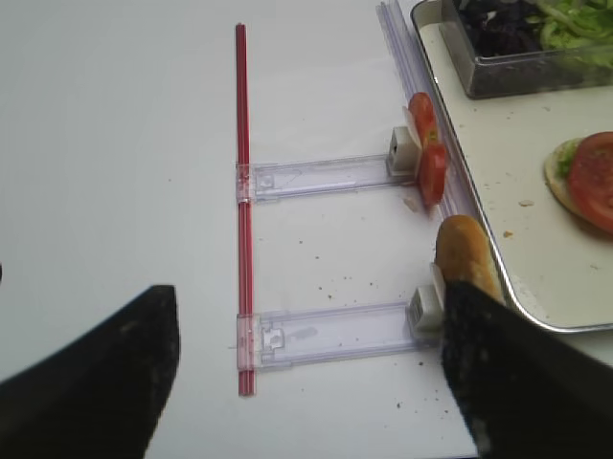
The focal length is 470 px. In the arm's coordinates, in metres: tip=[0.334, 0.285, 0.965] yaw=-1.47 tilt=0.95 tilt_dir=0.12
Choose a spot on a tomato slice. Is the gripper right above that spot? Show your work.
Tomato slice: at (590, 176)
Where the gripper would land: (312, 434)
Offset right in the picture: about 0.211 m
Offset up in the picture: about 0.172 m
Picture right, in the arm's axes = (cos(yaw), sin(yaw)) = (cos(-1.47), sin(-1.47)) = (0.101, -0.995)
Picture up, in the arm's axes = (-sin(yaw), cos(yaw)) = (0.995, 0.101)
Move = offset right * picture right + offset up * picture up = 0.211 * (0.101, -0.995) + 0.172 * (0.995, 0.101) = (0.192, -0.193) m
New position = tip + move = (0.334, 0.285) + (0.192, -0.193) = (0.526, 0.092) m
Distance to move = sqrt(0.192^2 + (-0.193)^2) = 0.272 m
Lined up (within 0.02 m)? 0.272 >= 0.02, so no
